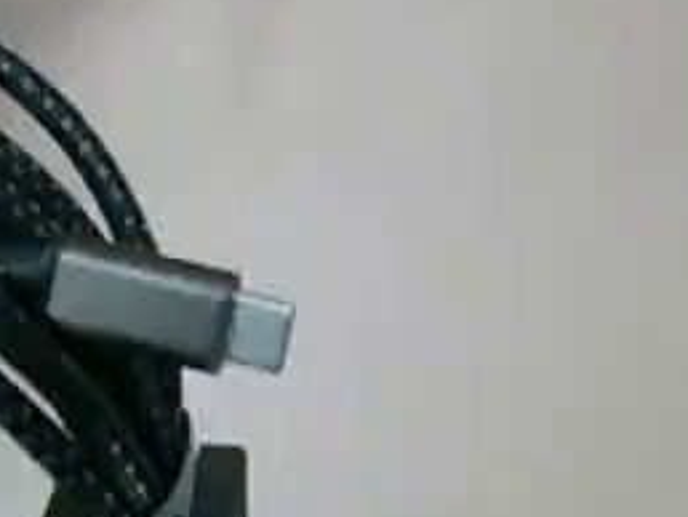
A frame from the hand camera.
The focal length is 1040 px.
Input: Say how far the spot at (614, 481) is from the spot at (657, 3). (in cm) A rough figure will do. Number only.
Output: 19
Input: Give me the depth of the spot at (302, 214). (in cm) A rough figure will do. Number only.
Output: 37
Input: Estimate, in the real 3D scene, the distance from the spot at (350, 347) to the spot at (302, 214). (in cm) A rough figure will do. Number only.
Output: 6
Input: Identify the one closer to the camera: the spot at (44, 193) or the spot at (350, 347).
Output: spot at (44, 193)
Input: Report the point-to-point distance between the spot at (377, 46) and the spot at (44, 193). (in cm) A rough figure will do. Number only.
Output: 23
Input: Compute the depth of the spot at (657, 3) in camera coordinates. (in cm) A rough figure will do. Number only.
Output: 34
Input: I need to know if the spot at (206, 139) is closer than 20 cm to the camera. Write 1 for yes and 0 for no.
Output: 0
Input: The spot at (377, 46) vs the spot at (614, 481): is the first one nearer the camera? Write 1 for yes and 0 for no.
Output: 1
